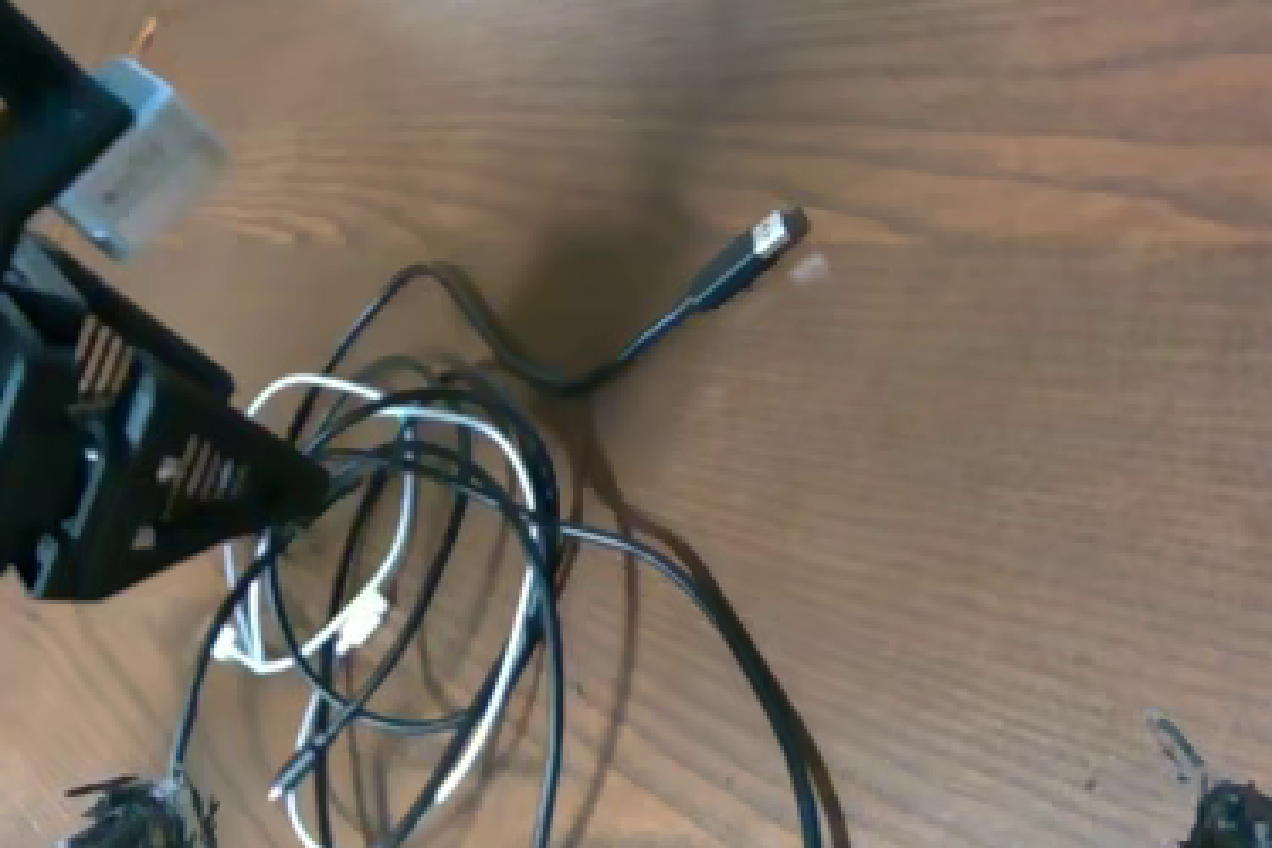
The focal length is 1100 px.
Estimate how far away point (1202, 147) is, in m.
0.268
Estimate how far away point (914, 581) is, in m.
0.283
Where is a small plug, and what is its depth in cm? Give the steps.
Position in the image: (758, 249)
Endpoints: (690, 310), (800, 210)
Span in pixels = sqrt((800 - 690)^2 + (310 - 210)^2) = 149 px
True span ≈ 4.8 cm
Depth = focal length * true span / span in pixels = 1100 * 4.8 / 149 = 35.4 cm
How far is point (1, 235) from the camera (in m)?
0.264
